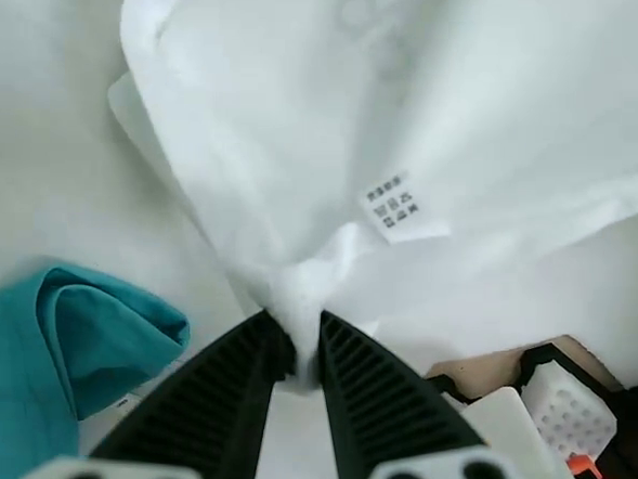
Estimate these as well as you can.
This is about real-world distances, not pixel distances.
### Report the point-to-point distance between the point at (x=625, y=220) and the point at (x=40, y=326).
24.1 centimeters

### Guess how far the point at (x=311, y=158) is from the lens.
17.3 centimeters

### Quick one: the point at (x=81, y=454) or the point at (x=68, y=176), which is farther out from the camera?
the point at (x=81, y=454)

